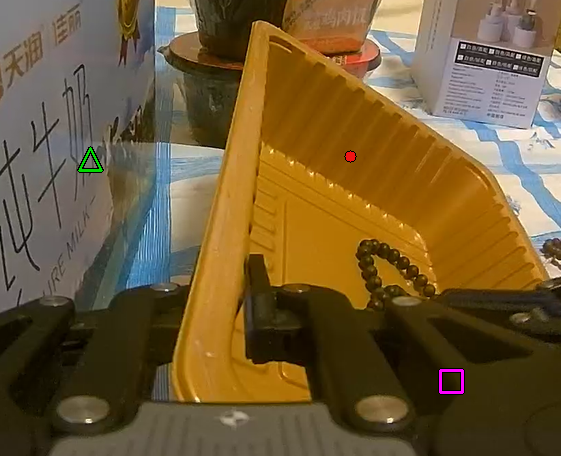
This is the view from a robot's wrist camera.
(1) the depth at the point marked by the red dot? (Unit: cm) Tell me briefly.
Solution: I'd say 34.7 centimeters.
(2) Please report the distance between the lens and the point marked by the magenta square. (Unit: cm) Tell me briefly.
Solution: That's 6.9 centimeters.
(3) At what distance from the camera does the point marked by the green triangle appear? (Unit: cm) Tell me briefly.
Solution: The camera is 20.7 centimeters from the point marked by the green triangle.
